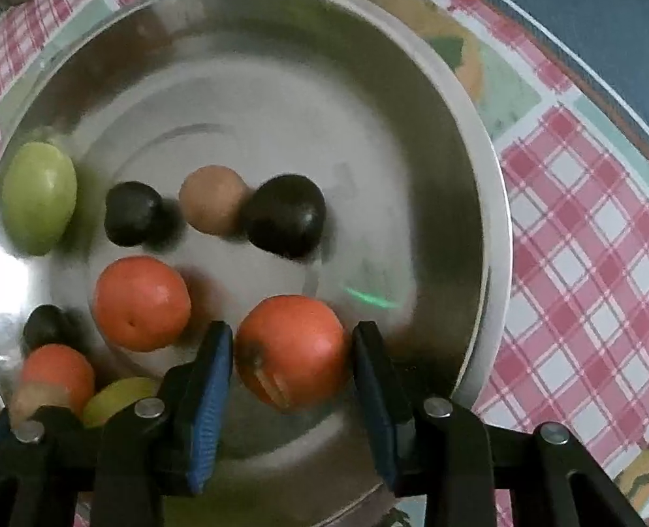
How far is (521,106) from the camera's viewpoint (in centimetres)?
13.8

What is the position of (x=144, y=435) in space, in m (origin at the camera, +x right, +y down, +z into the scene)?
(-0.035, 0.035, 0.069)

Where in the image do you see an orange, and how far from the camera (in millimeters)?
[290, 351], 106 millimeters

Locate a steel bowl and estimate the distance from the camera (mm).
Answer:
(459, 146), 111 mm

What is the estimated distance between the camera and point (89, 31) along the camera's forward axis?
148mm

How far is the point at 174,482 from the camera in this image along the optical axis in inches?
2.62

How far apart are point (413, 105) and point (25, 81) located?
0.256 m

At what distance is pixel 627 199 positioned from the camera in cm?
12.3

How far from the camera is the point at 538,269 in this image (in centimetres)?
12.9

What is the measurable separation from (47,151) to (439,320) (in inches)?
7.06

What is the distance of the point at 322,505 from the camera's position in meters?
0.110

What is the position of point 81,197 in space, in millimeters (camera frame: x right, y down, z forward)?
(-120, -31, 171)

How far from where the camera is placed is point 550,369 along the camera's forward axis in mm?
124

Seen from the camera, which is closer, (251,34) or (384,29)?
(384,29)

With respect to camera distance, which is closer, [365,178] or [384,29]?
[384,29]

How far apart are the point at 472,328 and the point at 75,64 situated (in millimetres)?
203

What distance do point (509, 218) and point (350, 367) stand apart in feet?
0.207

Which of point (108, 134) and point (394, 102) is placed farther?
point (108, 134)

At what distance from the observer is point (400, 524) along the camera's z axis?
0.126 m
